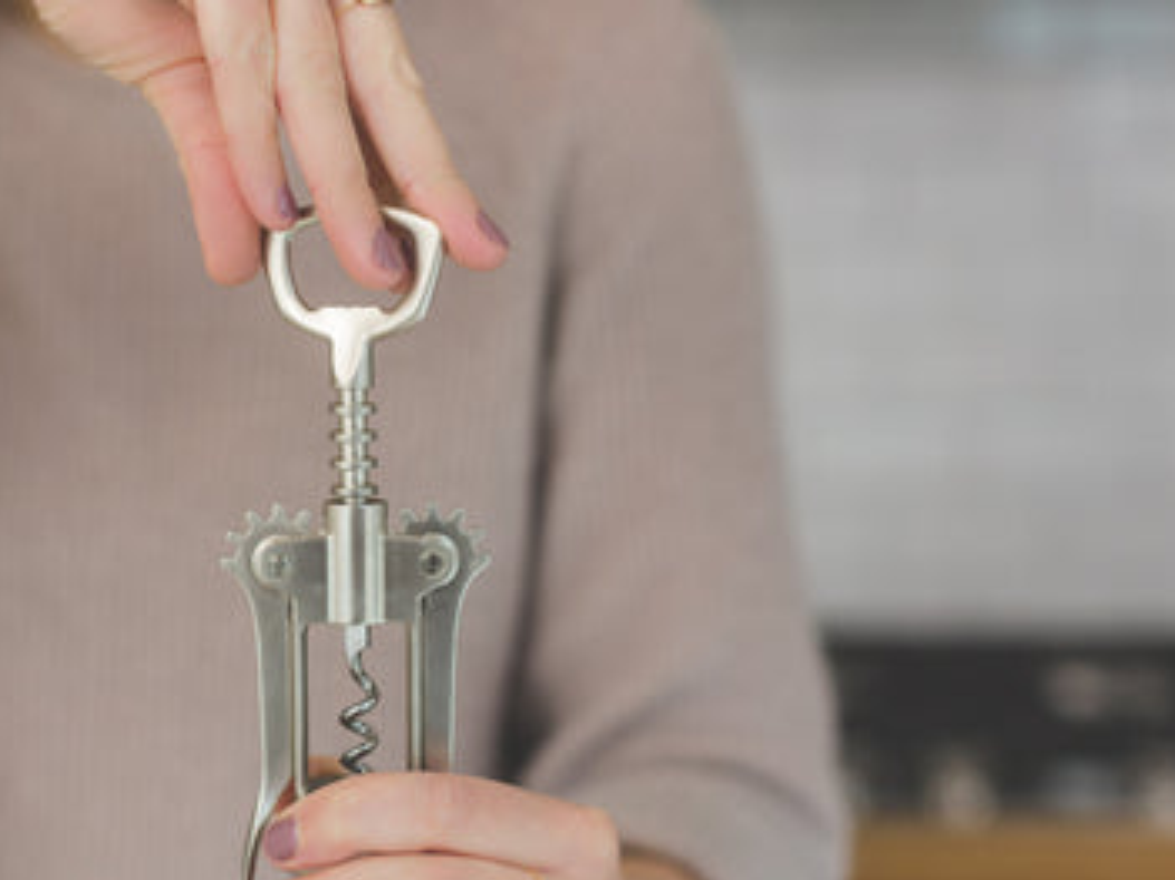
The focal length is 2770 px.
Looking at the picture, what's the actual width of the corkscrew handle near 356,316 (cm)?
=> 3.9 cm
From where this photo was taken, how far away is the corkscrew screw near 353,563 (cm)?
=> 64.8 cm
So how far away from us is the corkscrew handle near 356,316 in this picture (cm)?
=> 66.1 cm
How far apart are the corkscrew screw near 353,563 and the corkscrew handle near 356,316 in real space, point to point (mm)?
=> 61 mm
